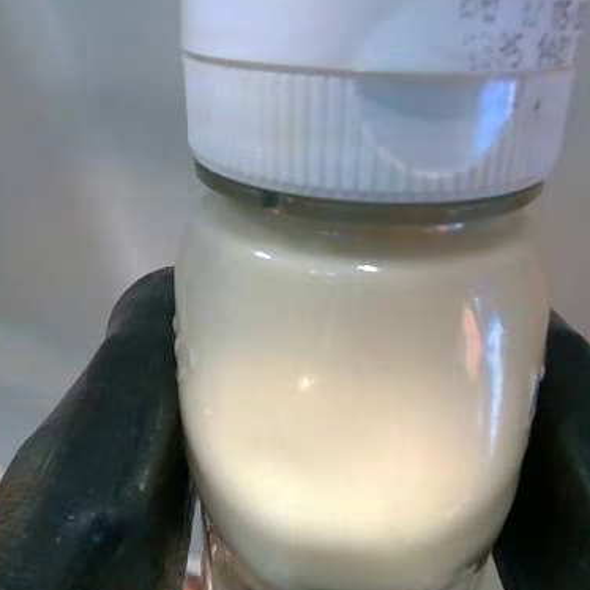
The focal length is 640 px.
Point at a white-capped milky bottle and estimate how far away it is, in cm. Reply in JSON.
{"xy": [377, 95], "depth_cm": 5.4}
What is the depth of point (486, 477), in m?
0.060
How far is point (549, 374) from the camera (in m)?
0.067
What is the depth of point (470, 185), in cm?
5.7
